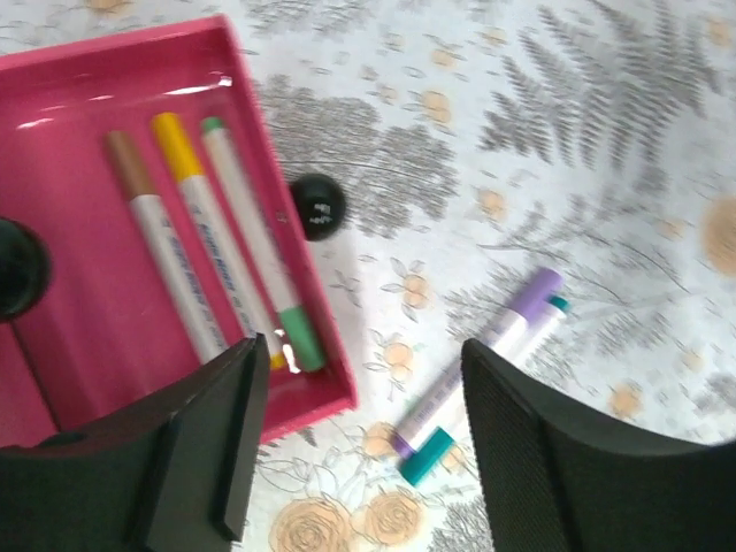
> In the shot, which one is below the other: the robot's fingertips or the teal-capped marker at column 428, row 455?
the teal-capped marker at column 428, row 455
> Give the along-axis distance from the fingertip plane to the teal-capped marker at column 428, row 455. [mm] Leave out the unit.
9
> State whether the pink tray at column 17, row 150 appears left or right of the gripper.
left
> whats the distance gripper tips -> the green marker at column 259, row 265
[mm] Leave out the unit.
92
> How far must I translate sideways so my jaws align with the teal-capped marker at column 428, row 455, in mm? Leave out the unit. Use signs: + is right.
+31
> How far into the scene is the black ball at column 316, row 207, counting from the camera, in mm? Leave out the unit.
212
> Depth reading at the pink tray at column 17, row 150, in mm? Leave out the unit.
212
